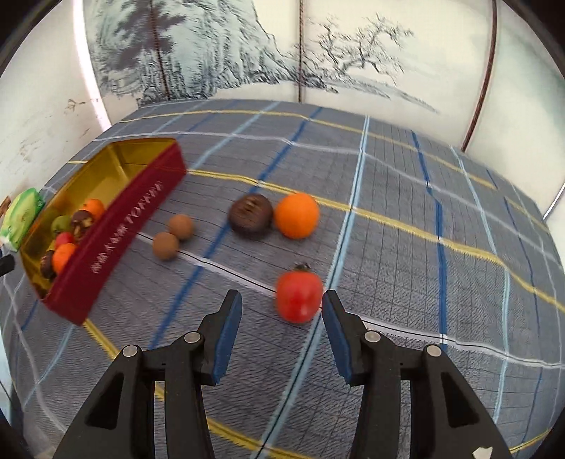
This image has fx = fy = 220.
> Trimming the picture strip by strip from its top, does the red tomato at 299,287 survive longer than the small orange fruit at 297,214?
Yes
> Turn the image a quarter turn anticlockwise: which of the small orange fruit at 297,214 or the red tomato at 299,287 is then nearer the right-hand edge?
The red tomato
